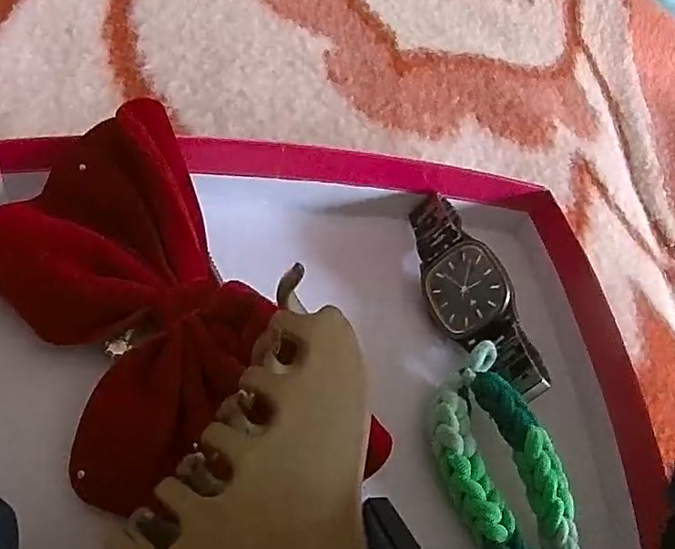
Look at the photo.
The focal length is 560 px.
### If I drew a straight line from the spot at 97,327 to the spot at 14,52, how long would it be? Measure in metres.
0.158

### What is the distance between the spot at 285,348 and the spot at 30,378, measured point to point? Measure in metres.
0.071

### Which is the more faraway one, the spot at 26,9 or the spot at 127,218?
spot at 26,9

### Which is farther away in this picture, the spot at 419,108 or the spot at 285,348?
spot at 419,108

### Which is further into the scene, the spot at 14,52 or the spot at 97,327?
spot at 14,52

### Guess how far the spot at 30,378 is from the lens. Measure in metres.
0.132

